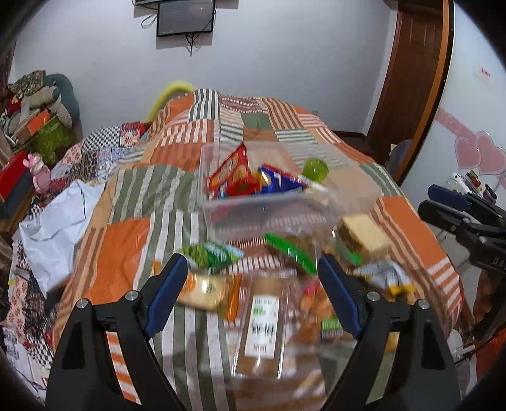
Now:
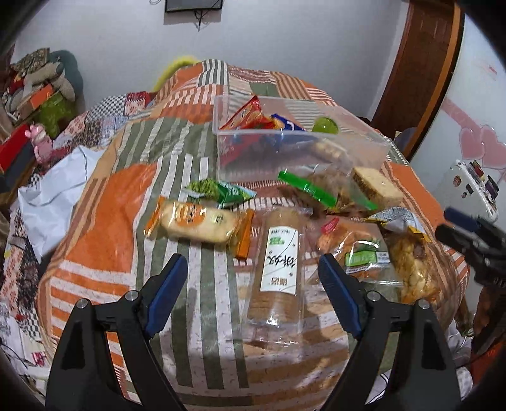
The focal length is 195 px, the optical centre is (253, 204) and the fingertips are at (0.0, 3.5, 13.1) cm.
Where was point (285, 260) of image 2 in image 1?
[266, 328]
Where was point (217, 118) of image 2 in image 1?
[206, 171]
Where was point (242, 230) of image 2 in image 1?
[230, 295]
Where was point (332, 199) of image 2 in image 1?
[313, 265]
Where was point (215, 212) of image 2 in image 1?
[205, 280]
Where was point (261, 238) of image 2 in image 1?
[247, 302]
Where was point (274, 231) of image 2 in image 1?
[257, 300]
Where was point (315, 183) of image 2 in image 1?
[299, 246]
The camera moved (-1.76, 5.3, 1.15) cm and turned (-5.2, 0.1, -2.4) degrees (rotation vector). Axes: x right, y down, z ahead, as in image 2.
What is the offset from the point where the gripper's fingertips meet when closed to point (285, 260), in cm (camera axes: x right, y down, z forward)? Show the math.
Match in image 1: (266, 328)
Lens distortion: too large to triangulate
Estimated depth ≈ 14.1 cm
Right of the camera ≈ 2.5 cm
Down from the camera ≈ 4.2 cm
Offset = (right, down, depth) − fingertips = (2.5, 4.2, 14.1) − (0.0, 3.5, 13.1) = (2.5, 0.7, 1.0) cm
If I closed now, would that point be between the fingertips? maybe
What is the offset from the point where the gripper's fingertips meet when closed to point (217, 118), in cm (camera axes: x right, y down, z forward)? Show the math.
Match in image 1: (206, 171)
Lens distortion: too large to triangulate
Estimated depth ≈ 21.5 cm
Right of the camera ≈ -4.3 cm
Down from the camera ≈ -10.3 cm
Offset = (right, down, depth) − fingertips = (-4.3, -10.3, 21.5) − (0.0, 3.5, 13.1) = (-4.3, -13.8, 8.4) cm
If I closed now, would that point be between the fingertips? no
